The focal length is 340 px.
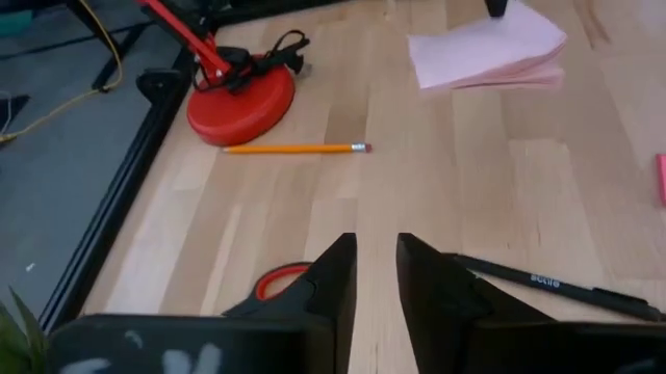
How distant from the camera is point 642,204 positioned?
0.851 feet

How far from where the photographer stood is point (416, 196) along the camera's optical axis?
316mm

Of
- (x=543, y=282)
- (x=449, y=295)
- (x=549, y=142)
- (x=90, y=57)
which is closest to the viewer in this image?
(x=449, y=295)

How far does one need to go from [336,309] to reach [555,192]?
0.952ft

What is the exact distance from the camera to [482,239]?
279 millimetres

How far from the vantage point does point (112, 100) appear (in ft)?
7.541

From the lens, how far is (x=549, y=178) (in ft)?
0.953

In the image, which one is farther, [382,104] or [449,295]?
[382,104]

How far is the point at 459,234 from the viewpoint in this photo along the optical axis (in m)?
0.286

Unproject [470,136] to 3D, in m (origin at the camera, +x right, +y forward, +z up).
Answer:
(0.134, 0.335, 0.054)

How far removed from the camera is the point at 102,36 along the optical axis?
2.510 meters

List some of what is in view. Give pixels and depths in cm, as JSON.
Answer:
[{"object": "black pen", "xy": [551, 286], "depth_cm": 23.9}, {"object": "red-handled scissors", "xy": [278, 281], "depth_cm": 30.6}]

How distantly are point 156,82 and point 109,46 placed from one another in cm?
274.4

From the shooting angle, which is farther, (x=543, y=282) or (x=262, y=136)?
(x=262, y=136)

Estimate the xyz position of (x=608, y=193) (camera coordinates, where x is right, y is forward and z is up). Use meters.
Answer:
(0.221, 0.271, -0.003)

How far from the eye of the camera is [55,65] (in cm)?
288.6

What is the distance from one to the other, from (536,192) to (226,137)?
0.337 metres

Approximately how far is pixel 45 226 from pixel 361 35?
2089 millimetres
